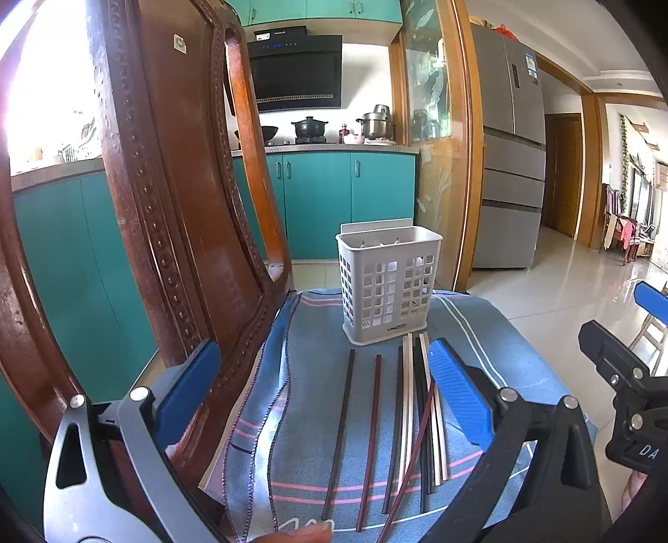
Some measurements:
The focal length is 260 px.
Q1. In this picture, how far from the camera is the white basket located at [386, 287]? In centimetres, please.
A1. 33.7 cm

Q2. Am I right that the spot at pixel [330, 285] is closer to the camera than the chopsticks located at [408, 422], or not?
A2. no

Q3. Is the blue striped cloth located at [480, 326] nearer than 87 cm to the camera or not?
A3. yes

